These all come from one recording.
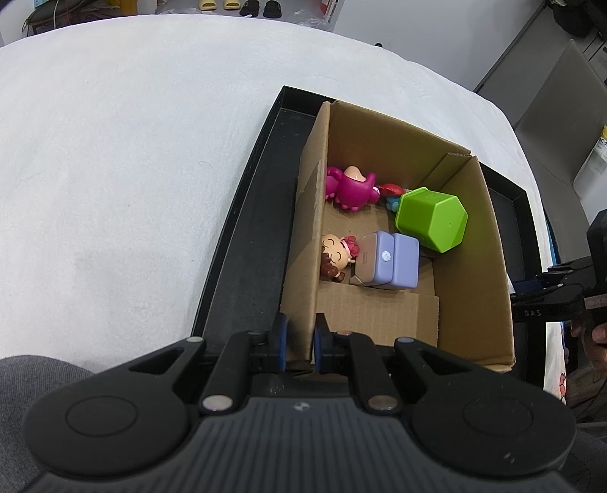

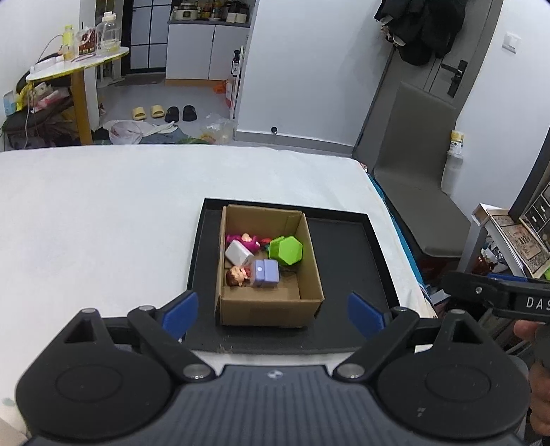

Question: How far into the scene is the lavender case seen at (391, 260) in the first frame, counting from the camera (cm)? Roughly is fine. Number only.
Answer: 21

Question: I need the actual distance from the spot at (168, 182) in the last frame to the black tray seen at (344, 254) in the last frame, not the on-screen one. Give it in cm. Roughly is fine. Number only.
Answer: 47

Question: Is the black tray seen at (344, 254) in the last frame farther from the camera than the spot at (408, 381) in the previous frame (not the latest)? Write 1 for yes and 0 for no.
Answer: 1

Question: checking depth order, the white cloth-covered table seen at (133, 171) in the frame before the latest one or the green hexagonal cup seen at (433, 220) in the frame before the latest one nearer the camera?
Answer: green hexagonal cup

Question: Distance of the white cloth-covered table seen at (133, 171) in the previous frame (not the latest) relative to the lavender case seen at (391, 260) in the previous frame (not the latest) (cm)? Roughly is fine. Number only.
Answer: 26

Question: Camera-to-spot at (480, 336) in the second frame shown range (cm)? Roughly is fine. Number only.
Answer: 6

